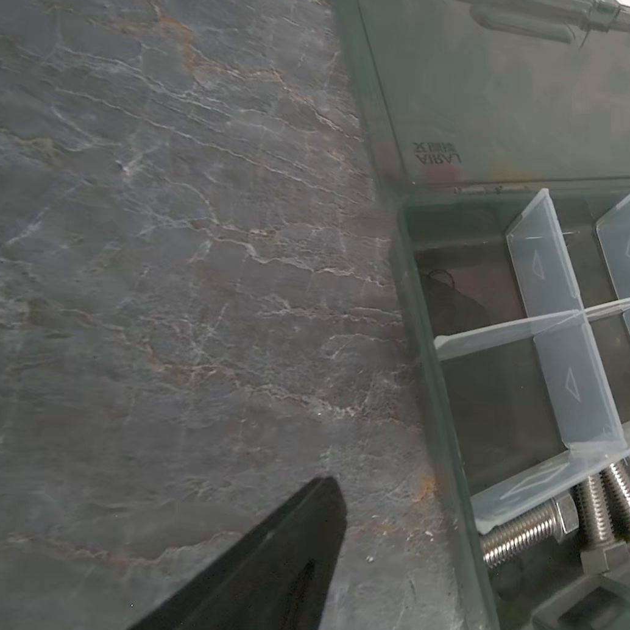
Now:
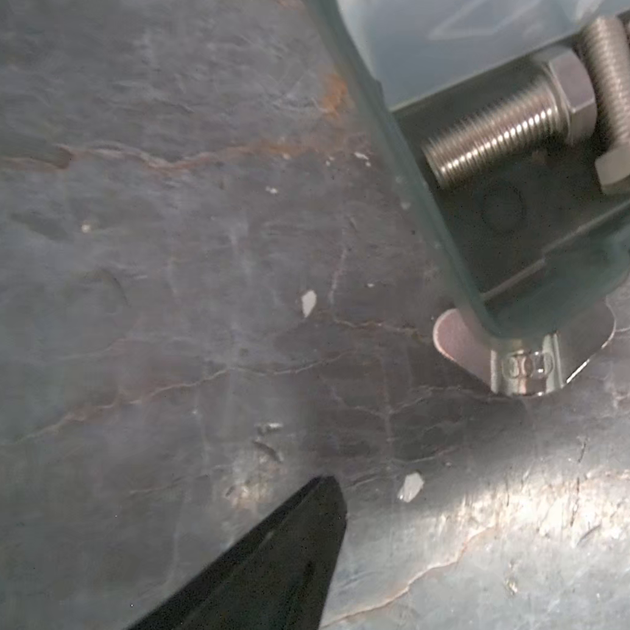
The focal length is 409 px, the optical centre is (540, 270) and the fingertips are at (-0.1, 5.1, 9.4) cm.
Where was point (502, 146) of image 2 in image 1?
[520, 543]
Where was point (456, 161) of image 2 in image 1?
[493, 552]
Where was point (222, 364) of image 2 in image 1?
out of view
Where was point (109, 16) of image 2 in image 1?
[312, 438]
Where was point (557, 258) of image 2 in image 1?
[541, 622]
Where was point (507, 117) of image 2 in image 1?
[525, 525]
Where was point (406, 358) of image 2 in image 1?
out of view
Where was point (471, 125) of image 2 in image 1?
[504, 530]
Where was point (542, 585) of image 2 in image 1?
out of view
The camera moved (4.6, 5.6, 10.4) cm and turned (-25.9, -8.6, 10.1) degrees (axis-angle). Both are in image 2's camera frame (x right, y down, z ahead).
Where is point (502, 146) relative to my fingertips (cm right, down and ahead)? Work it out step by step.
Same point in image 1: (520, 543)
Lens distortion: small, but non-square pixels can throw off triangulation
Estimated depth: about 11.7 cm
Right of the camera: about -1.1 cm
Down from the camera: about -3.3 cm
Offset = (right, down, depth) - fingertips = (-1.1, -3.3, 11.7) - (-0.1, 5.1, 9.4) = (-1.0, -8.4, 2.3) cm
Between the fingers? no
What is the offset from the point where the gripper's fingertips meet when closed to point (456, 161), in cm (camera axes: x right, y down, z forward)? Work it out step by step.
Same point in image 1: (493, 552)
Lens distortion: small, but non-square pixels can throw off triangulation
Estimated depth: about 11.4 cm
Right of the camera: about -2.3 cm
Down from the camera: about -2.8 cm
Offset = (right, down, depth) - fingertips = (-2.3, -2.8, 11.4) - (-0.1, 5.1, 9.4) = (-2.2, -7.9, 2.0) cm
Between the fingers? no
